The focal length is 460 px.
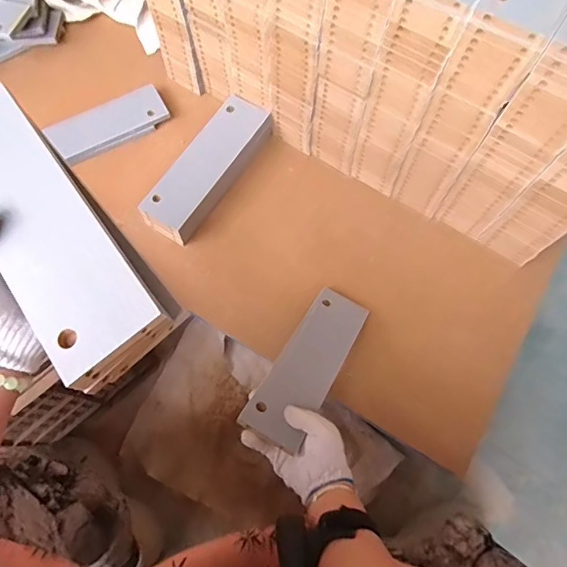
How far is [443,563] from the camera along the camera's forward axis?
0.595 meters

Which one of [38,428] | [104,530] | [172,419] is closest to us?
[104,530]

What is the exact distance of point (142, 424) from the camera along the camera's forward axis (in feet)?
2.707

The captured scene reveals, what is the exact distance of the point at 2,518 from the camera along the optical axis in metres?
0.414

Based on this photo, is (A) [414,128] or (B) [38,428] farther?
(B) [38,428]

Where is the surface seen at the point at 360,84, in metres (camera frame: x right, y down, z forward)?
(0.105, -0.273, 0.631)

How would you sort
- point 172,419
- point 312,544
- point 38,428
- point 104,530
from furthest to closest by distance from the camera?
point 172,419 → point 38,428 → point 104,530 → point 312,544

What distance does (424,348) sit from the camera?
0.735 m

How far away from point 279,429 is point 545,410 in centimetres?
54.1

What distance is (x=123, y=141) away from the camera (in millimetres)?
865

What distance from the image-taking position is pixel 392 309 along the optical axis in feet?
2.476

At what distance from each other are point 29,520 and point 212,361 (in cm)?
44.2

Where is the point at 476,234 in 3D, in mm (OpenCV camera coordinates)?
(318, -80, 759)

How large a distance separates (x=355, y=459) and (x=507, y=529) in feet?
0.878

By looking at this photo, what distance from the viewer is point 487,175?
64.6cm

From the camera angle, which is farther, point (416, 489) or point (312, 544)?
point (416, 489)

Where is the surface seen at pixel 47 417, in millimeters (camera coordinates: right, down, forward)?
(-364, 206, 709)

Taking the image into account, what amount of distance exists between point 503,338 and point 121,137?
75.6 cm

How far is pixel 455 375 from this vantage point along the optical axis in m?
0.715

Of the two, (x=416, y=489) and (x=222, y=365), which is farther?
(x=222, y=365)

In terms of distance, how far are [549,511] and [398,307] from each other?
431mm

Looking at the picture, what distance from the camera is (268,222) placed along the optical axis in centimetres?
78.8

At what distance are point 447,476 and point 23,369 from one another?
0.704 m
